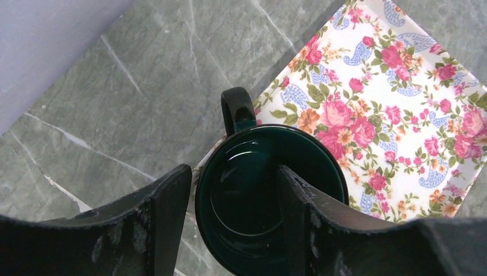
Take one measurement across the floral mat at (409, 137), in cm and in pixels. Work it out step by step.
Actual size ≈ 21.4 cm
Endpoints: (306, 45), (468, 191)
Size in pixels = √((468 - 306)² + (191 - 45)²) = 218 px
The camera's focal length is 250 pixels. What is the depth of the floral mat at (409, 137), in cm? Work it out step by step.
Depth = focal length × actual size / size in pixels = 250 × 21.4 / 218 = 24.5 cm
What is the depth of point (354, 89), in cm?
25.2
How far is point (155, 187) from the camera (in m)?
0.103
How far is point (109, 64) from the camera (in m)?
0.223
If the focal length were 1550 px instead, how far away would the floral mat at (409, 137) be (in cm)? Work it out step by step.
Depth = focal length × actual size / size in pixels = 1550 × 21.4 / 218 = 152.2 cm
